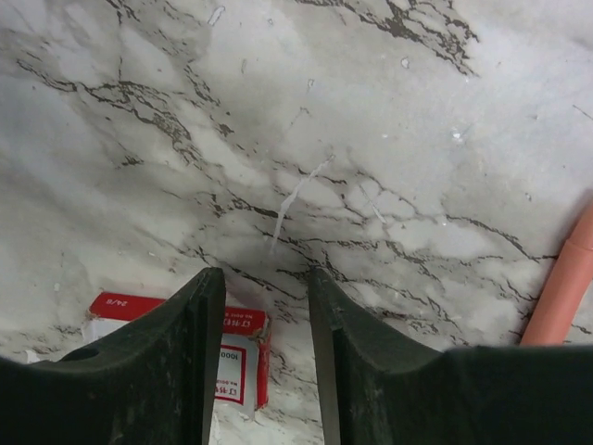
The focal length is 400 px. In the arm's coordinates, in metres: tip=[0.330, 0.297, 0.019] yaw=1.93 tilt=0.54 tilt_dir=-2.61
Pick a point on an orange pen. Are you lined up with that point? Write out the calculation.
Orange pen: pixel (581, 255)
Where the gripper would land: (266, 271)
Offset right in the image ≈ 0.104 m
Offset up in the image ≈ 0.013 m
Image right, in the arm's axes = (cos(yaw), sin(yaw)) = (cos(1.93), sin(1.93)) = (-0.352, 0.936)
Image up, in the arm's axes = (-sin(yaw), cos(yaw)) = (-0.936, -0.352)
Move = offset right × image right + offset up × image up = 0.104 × (-0.352, 0.936) + 0.013 × (-0.936, -0.352) = (-0.049, 0.093) m
Goal = tip + move = (0.330, 0.297) + (-0.049, 0.093) = (0.281, 0.390) m
Distance to move = √((-0.049)² + 0.093²) = 0.105 m
Lined up (within 0.02 m)? 0.105 ≥ 0.02, so no
